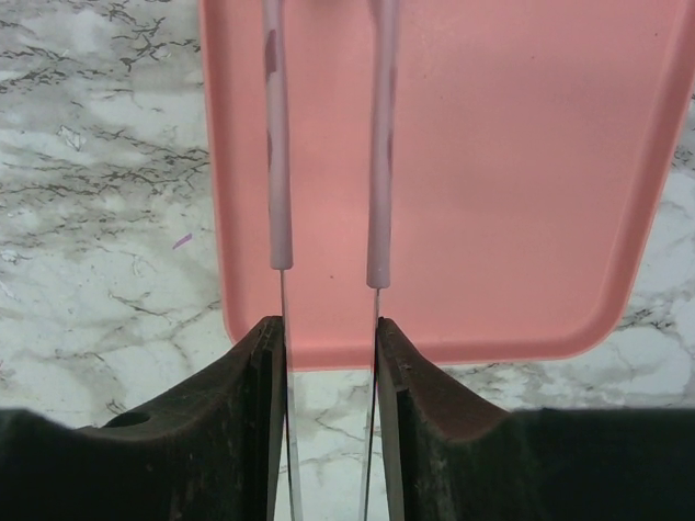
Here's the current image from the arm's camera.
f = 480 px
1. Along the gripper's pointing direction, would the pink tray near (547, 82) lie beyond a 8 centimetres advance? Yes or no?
yes
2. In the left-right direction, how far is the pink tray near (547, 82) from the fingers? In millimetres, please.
99 millimetres right
